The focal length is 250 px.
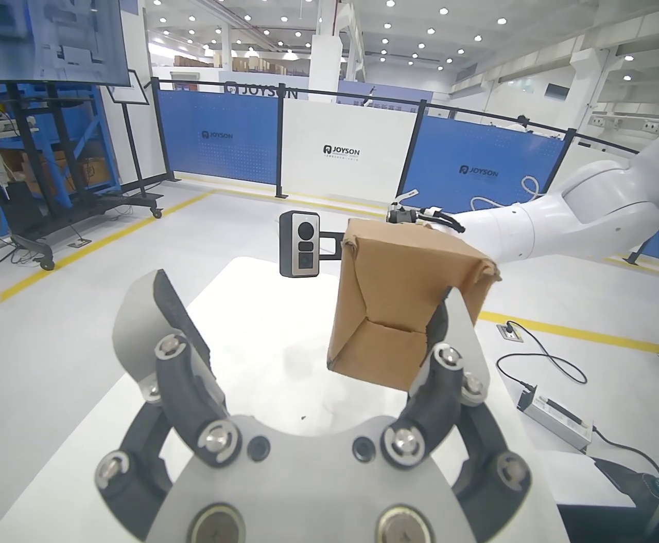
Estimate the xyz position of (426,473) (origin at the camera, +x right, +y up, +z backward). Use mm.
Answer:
(24, -44, -52)

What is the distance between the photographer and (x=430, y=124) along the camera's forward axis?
2.315 meters

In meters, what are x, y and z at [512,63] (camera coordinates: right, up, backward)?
(4.163, 4.491, -4.716)

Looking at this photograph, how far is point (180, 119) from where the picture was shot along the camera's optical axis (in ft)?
8.930

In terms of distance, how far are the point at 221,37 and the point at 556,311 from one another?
241.92 inches

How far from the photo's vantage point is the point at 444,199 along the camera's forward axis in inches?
104.49

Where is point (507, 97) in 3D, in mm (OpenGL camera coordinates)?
(4062, 3751, -4826)

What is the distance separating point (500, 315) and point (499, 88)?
20.031 feet

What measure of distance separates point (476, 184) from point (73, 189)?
380.4 cm

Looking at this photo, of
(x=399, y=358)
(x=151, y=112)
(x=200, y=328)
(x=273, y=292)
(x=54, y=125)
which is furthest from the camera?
(x=151, y=112)

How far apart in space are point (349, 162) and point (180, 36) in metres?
3.800

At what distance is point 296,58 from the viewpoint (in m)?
4.490

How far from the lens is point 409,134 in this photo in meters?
2.377

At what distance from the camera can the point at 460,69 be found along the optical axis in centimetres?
558.2

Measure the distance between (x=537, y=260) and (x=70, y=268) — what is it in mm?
3788

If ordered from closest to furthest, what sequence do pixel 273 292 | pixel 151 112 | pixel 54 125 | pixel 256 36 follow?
pixel 273 292, pixel 54 125, pixel 151 112, pixel 256 36

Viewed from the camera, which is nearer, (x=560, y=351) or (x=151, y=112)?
(x=560, y=351)

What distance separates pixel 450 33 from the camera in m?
4.926

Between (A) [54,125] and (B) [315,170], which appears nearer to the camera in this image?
(A) [54,125]

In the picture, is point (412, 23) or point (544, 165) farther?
point (412, 23)

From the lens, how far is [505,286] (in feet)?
6.091

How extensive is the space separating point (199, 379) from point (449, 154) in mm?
2991

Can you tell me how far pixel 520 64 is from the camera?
459.7 centimetres
